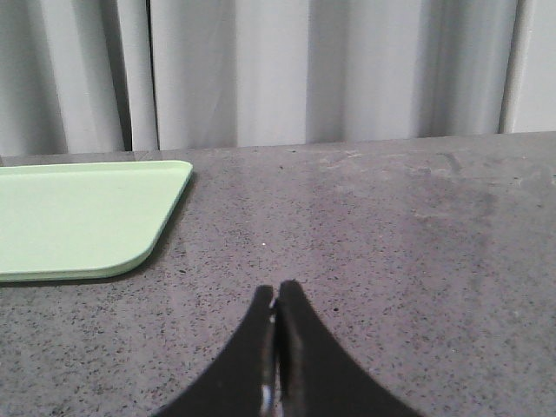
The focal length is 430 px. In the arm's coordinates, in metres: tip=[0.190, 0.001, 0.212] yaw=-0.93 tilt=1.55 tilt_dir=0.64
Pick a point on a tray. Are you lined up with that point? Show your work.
Tray: at (78, 221)
Going straight down, the gripper lands: below the image
Gap right in the image ~ -0.210 m
Gap up in the image ~ 0.286 m
Image right, in the arm's axes = (cos(yaw), sin(yaw)) = (cos(-0.93), sin(-0.93)) = (0.598, -0.802)
Image up, in the arm's axes = (-sin(yaw), cos(yaw)) = (0.802, 0.598)
Move = gap right * image right + gap up * image up = -0.210 * (0.598, -0.802) + 0.286 * (0.802, 0.598) = (0.104, 0.339) m
New position = tip + move = (0.190, 0.001) + (0.104, 0.339) = (0.294, 0.340) m
Length of the move = sqrt(0.104**2 + 0.339**2) = 0.355 m
Lined up (within 0.02 m)? 0.355 >= 0.02, so no
